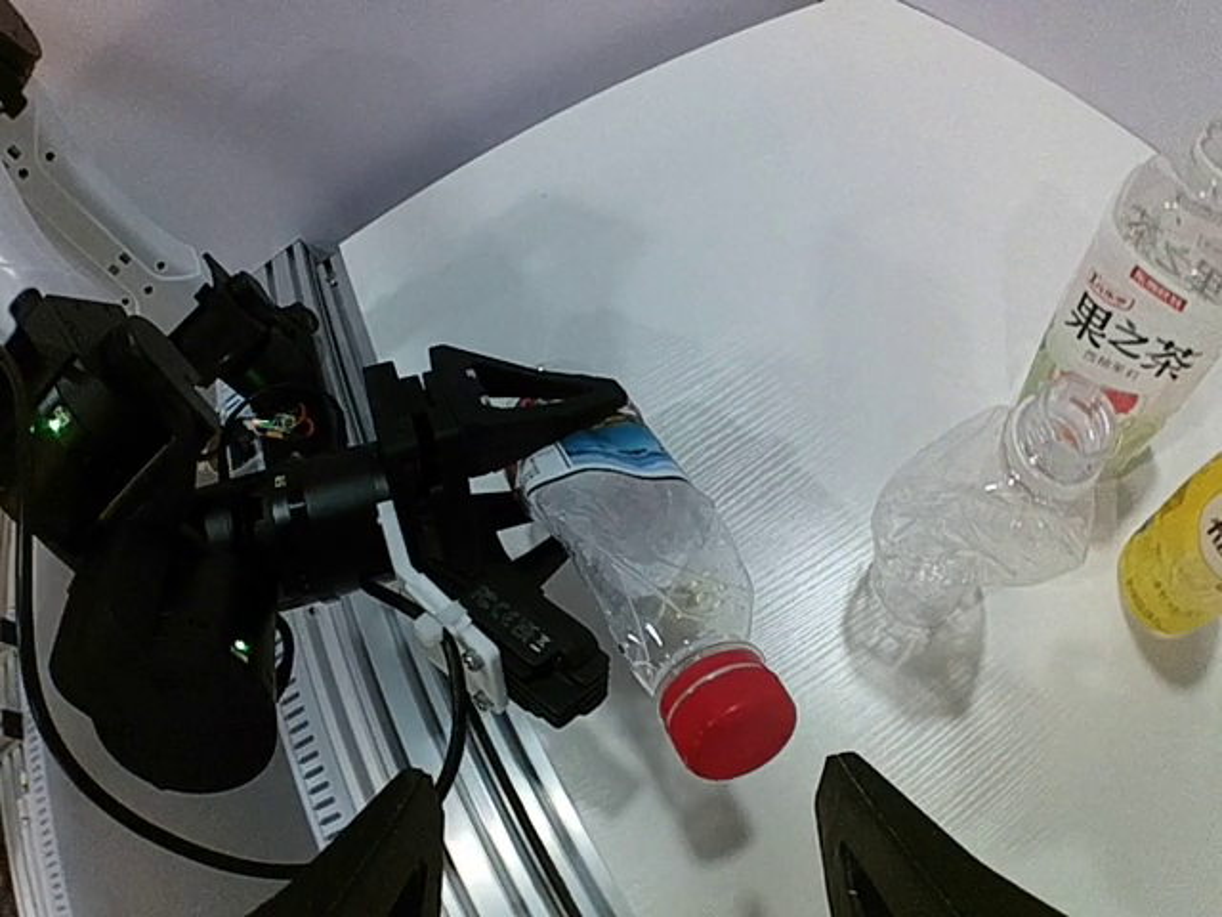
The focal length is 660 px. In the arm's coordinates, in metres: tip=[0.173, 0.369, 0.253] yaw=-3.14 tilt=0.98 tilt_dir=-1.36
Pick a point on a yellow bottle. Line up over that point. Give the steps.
Yellow bottle: pixel (1152, 568)
Where the gripper would land: (745, 776)
Error right in the picture ≈ 0.229 m
Error up in the picture ≈ 0.068 m
Picture right, in the arm's axes = (cos(yaw), sin(yaw)) = (cos(-3.14), sin(-3.14)) = (-1.000, -0.002)
Picture up, in the arm's axes = (-sin(yaw), cos(yaw)) = (0.002, -1.000)
Move = error right × picture right + error up × picture up = 0.229 × (-1.000, -0.002) + 0.068 × (0.002, -1.000) = (-0.229, -0.068) m
New position = tip + move = (0.173, 0.369) + (-0.229, -0.068) = (-0.056, 0.301) m
Length of the move = √((-0.229)² + (-0.068)²) = 0.239 m
Lined up already (within 0.02 m)? 0.239 ≥ 0.02, so no
